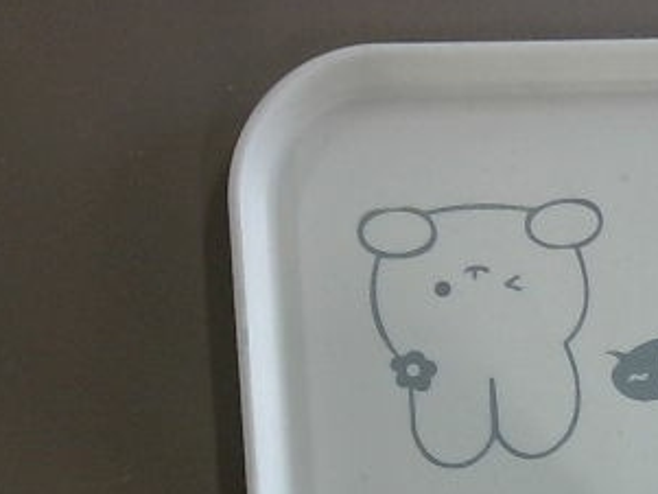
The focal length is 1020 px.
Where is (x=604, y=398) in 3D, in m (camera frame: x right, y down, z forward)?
(0.067, 0.037, 0.242)

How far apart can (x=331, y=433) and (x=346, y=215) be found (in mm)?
51

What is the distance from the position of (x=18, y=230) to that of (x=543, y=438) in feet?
0.427

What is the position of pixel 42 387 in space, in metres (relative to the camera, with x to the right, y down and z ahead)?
(-0.064, 0.032, 0.234)

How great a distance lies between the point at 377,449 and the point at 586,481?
0.172ft

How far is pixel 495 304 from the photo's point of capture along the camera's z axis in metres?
0.242

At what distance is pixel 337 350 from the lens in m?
0.238

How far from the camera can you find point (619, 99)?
0.818ft

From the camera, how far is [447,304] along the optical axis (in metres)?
0.241

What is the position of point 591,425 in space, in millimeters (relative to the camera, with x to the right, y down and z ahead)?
(64, 43, 241)

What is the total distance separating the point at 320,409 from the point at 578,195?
82 mm

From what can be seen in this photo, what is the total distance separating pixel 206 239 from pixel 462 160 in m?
0.063

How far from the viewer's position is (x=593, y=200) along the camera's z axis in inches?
9.71

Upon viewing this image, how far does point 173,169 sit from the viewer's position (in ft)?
0.792

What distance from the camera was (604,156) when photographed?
0.813 feet

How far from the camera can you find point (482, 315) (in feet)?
0.793

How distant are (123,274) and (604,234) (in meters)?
0.115

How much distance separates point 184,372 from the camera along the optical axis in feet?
0.777
